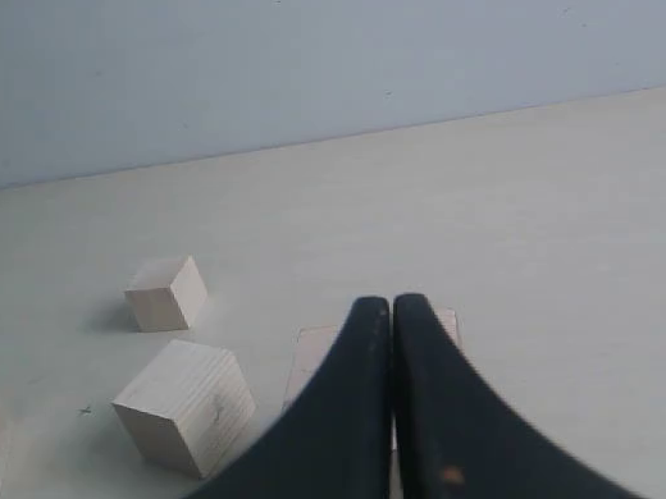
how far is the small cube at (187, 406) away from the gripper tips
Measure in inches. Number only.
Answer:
10
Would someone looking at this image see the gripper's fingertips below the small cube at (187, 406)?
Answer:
no
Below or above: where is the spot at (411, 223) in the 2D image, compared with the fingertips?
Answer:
above
